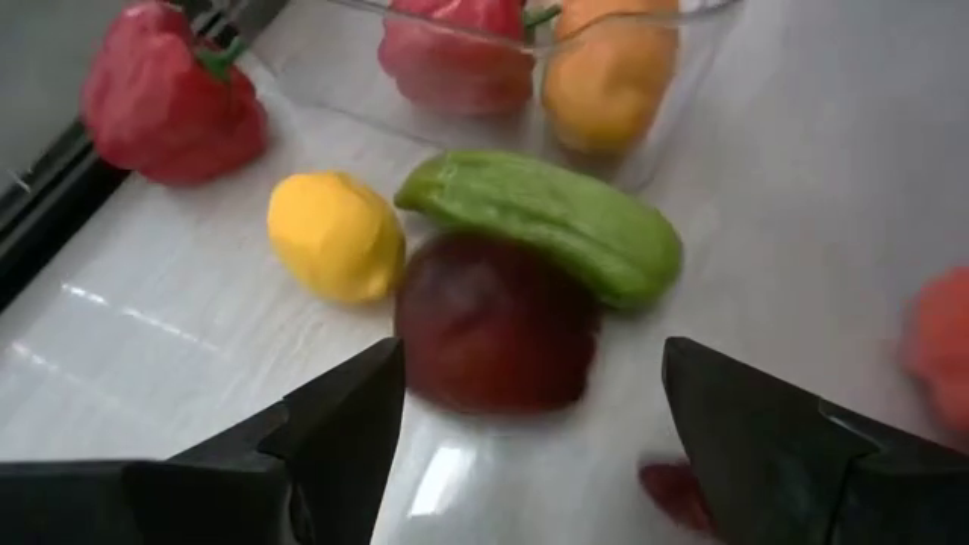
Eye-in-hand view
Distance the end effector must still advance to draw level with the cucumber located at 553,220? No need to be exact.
about 9 cm
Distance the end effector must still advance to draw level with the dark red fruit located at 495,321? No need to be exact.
about 4 cm
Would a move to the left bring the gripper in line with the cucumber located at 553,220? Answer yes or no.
no
